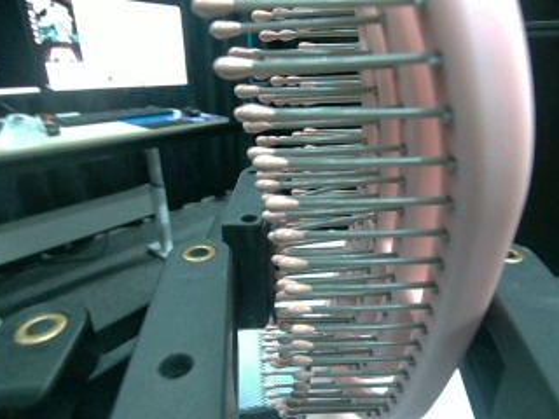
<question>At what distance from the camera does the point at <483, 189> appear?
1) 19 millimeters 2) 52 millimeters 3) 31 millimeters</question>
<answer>2</answer>
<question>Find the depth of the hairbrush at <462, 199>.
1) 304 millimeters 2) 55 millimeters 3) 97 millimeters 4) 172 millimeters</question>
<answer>2</answer>
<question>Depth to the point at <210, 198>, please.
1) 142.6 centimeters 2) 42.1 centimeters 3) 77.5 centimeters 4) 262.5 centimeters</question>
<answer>4</answer>
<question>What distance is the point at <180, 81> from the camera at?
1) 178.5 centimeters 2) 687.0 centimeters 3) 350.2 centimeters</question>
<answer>1</answer>
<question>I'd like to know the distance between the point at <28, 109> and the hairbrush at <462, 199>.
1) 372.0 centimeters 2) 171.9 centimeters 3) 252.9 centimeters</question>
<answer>2</answer>
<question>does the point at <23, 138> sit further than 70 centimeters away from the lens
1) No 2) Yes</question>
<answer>2</answer>
